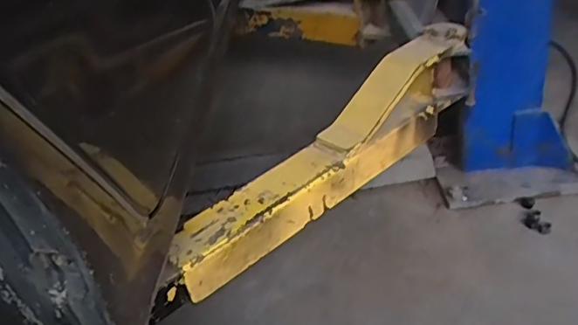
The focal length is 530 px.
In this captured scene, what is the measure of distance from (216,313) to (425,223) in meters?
0.506

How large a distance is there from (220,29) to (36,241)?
43.72 inches

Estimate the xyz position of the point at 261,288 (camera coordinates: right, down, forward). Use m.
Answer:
(-0.058, 0.267, 1.111)

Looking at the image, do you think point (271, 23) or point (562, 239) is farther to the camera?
point (271, 23)

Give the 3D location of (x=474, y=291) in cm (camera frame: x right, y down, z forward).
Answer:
(36.8, 25.5, 104.1)

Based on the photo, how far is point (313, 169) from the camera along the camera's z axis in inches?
36.39

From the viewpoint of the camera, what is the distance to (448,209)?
125.5 cm

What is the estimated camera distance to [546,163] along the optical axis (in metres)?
1.338

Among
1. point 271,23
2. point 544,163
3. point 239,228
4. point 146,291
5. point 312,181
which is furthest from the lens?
point 271,23

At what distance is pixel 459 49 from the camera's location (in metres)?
1.079

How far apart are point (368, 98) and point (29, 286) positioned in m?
0.739

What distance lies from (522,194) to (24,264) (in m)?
1.144

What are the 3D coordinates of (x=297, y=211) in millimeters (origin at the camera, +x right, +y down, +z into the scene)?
(14, 83, 880)

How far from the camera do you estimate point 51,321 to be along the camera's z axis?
48.5 cm

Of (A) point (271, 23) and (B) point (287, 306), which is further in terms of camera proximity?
(A) point (271, 23)

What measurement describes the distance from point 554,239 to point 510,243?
96 millimetres

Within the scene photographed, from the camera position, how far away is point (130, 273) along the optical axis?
21.15 inches

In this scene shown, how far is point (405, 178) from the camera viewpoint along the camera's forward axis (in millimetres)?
1373

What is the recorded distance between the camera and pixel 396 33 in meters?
1.406

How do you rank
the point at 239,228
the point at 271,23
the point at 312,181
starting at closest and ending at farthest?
the point at 239,228
the point at 312,181
the point at 271,23

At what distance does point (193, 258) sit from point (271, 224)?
0.140 m

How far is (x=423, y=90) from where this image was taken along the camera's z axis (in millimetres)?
1086

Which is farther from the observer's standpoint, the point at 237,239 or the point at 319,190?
the point at 319,190
